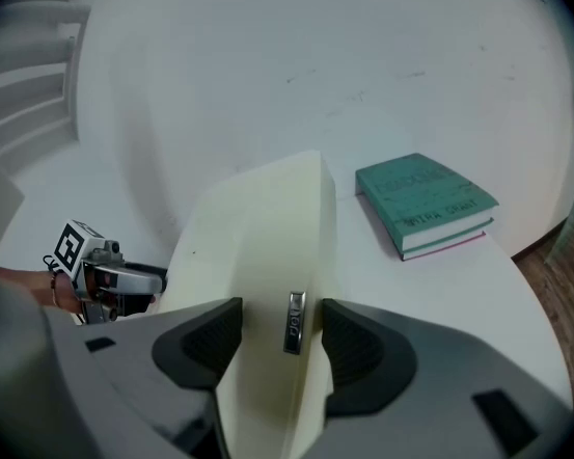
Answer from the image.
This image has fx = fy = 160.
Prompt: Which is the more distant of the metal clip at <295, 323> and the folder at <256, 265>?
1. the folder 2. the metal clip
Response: 1

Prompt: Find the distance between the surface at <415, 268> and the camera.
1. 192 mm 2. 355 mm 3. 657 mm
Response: 1

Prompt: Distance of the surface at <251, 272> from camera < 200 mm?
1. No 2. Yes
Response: 2

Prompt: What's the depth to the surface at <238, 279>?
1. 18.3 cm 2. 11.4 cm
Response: 2

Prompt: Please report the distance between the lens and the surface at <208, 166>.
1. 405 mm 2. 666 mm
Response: 1

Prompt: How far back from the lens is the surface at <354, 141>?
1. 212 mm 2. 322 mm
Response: 2

